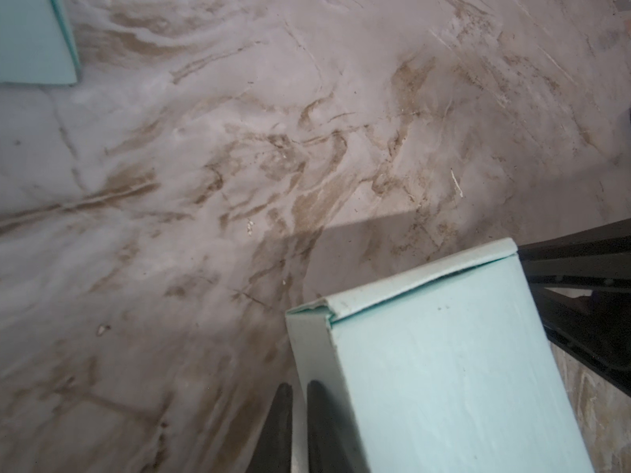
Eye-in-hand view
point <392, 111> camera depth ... 17.7 centimetres
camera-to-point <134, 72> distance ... 11.2 centimetres
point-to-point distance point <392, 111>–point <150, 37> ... 13.6 centimetres
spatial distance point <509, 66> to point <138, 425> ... 35.4 centimetres
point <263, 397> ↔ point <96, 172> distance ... 10.5 centimetres
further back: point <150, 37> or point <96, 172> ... point <150, 37>
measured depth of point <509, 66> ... 25.7 centimetres
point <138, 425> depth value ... 8.5 centimetres
